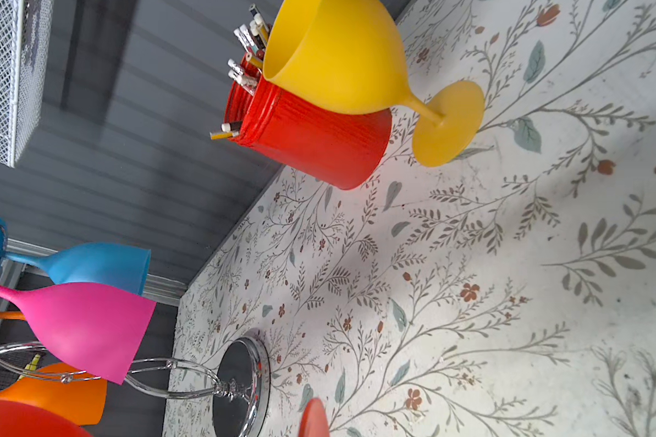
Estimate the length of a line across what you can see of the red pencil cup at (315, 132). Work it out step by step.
Real size ≈ 18.1 cm
Edges: (227, 103), (382, 155)
Apparent size = √((382 - 227)² + (155 - 103)²) = 163 px
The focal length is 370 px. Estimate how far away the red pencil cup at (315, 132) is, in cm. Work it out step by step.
Depth = focal length × real size / apparent size = 370 × 18.1 / 163 = 41.1 cm
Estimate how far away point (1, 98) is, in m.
0.403
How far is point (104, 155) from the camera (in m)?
0.647
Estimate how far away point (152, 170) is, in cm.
68.1
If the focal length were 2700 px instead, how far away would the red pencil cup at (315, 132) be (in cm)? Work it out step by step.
Depth = focal length × real size / apparent size = 2700 × 18.1 / 163 = 299.8 cm
